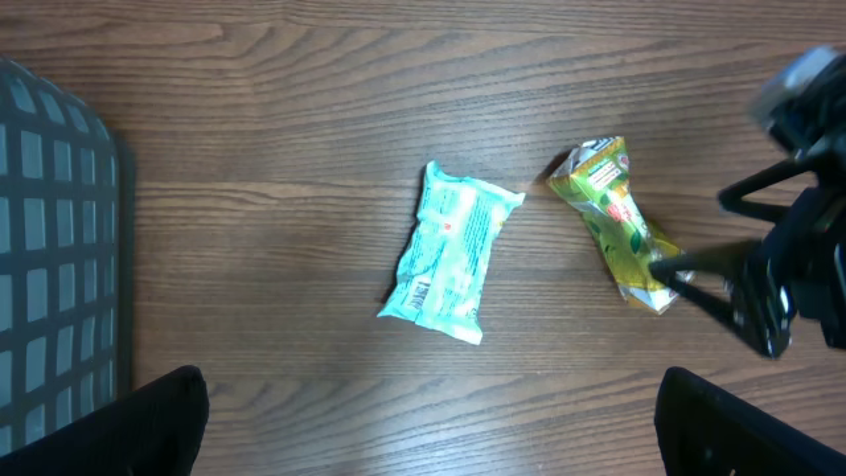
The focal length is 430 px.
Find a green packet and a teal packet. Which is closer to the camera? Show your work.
Green packet: pixel (588, 180), depth ~ 29.5 cm
Teal packet: pixel (465, 209), depth ~ 32.6 cm
Compare the depths: 29.5 < 32.6
Closer to the camera: green packet
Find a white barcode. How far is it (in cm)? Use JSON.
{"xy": [421, 286], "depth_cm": 32.8}
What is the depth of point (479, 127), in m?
0.351
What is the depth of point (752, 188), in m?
0.287
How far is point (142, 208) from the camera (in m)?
0.338
